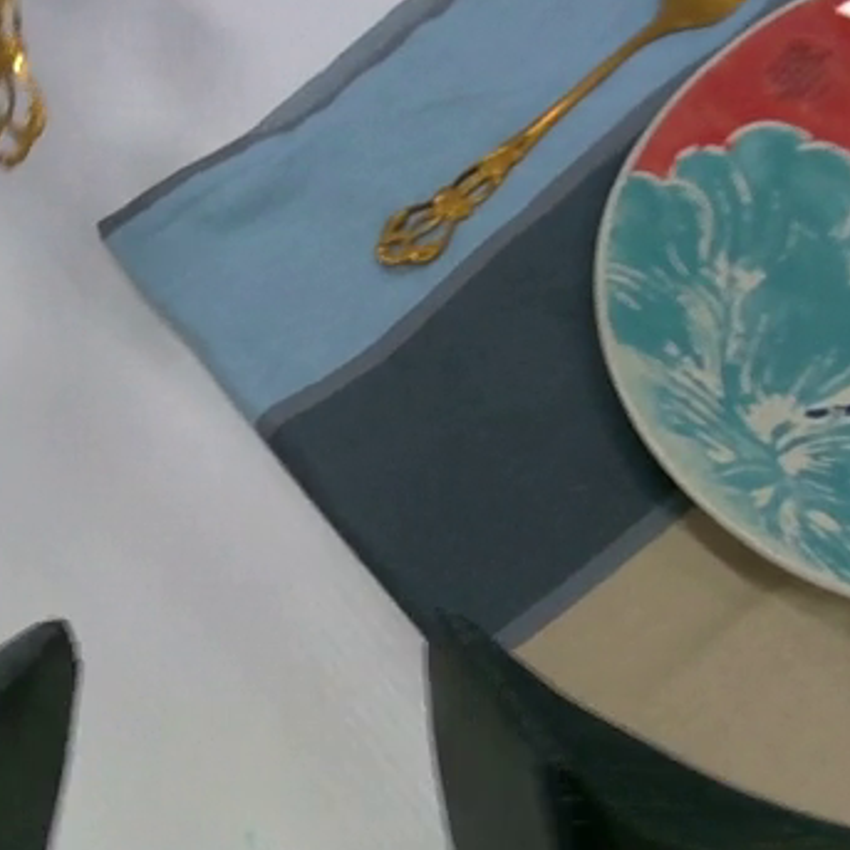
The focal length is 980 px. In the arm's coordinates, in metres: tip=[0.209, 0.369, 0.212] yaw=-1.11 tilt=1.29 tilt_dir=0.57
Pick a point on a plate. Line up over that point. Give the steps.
Plate: at (833, 278)
Where the gripper would land: (480, 779)
Error right in the image ~ 0.126 m
Error up in the image ~ 0.139 m
Image right, in the arm's axes = (cos(yaw), sin(yaw)) = (cos(-1.11), sin(-1.11)) = (0.445, -0.896)
Image up, in the arm's axes = (-sin(yaw), cos(yaw)) = (0.896, 0.445)
Move = error right * image right + error up * image up = 0.126 * (0.445, -0.896) + 0.139 * (0.896, 0.445) = (0.181, -0.051) m
New position = tip + move = (0.209, 0.369) + (0.181, -0.051) = (0.390, 0.318) m
Distance to move = sqrt(0.181**2 + (-0.051)**2) = 0.188 m
Lined up before moving (within 0.02 m)? 0.188 >= 0.02, so no
